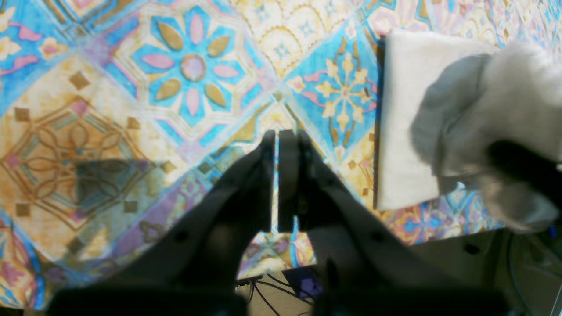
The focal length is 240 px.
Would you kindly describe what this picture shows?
A dark gripper is seen over a colourful, tile-patterned surface, with pale grey and white fabric-like material on the right and some cables near the bottom.
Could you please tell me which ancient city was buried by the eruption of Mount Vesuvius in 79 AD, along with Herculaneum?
Pompeii was buried by that eruption.
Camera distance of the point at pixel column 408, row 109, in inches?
9.5 in
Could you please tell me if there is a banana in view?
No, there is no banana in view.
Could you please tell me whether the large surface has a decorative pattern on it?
Yes, it does.
